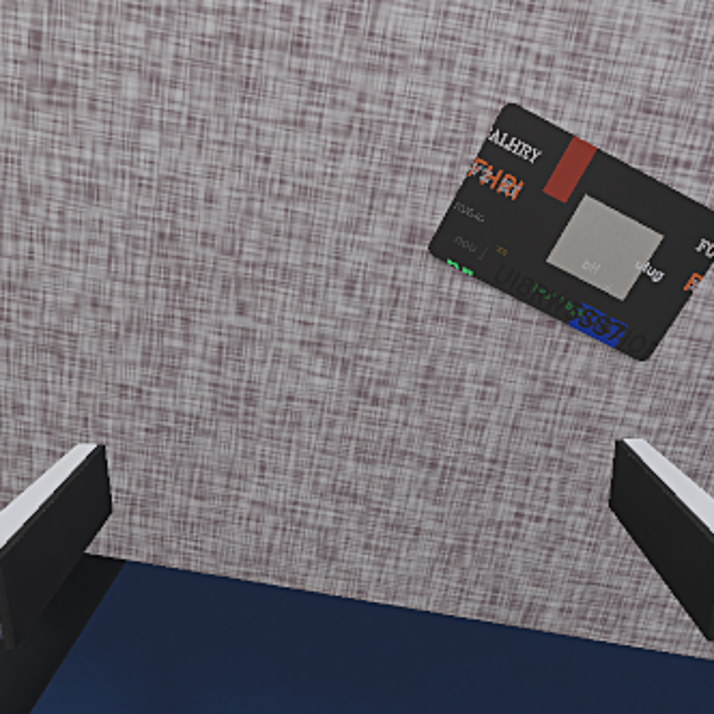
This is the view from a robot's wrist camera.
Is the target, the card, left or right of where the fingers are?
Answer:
right
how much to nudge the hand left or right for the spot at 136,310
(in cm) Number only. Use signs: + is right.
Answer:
-7.8
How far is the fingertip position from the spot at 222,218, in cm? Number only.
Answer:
11.2
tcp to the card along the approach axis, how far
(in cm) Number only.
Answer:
8.9
